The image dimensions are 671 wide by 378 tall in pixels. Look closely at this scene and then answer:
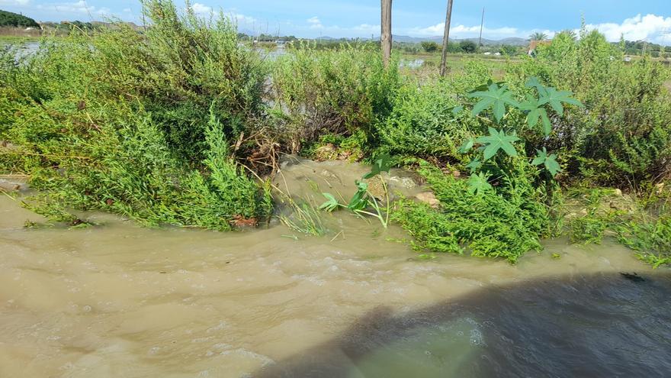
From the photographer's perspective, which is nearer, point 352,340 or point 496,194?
point 352,340

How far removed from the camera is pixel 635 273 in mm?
3217

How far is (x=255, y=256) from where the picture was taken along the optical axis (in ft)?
11.4

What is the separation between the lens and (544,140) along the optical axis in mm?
4320

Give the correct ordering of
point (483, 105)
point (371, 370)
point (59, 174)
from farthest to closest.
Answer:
point (59, 174), point (483, 105), point (371, 370)

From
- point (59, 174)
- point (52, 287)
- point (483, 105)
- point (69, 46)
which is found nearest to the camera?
point (52, 287)

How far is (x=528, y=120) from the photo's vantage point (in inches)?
139

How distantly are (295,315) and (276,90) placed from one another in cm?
377

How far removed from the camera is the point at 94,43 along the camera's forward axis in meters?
5.09

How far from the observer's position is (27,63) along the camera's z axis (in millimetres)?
7156

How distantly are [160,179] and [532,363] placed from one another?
11.5 feet

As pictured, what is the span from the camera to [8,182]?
500cm

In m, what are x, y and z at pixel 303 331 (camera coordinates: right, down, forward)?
(-0.20, 0.89, 2.54)

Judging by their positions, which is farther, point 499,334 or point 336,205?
point 336,205

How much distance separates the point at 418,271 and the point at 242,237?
1.64 metres

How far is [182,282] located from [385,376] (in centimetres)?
170

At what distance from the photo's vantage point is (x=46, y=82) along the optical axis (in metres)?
6.29

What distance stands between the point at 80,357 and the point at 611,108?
5.05 m

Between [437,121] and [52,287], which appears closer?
[52,287]

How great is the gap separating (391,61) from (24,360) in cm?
534

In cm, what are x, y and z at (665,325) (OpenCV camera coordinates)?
(215, 89, 266)

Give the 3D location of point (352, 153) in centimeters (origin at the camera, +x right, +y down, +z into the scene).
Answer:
(23, -47, 545)

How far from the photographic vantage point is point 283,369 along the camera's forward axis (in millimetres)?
2248
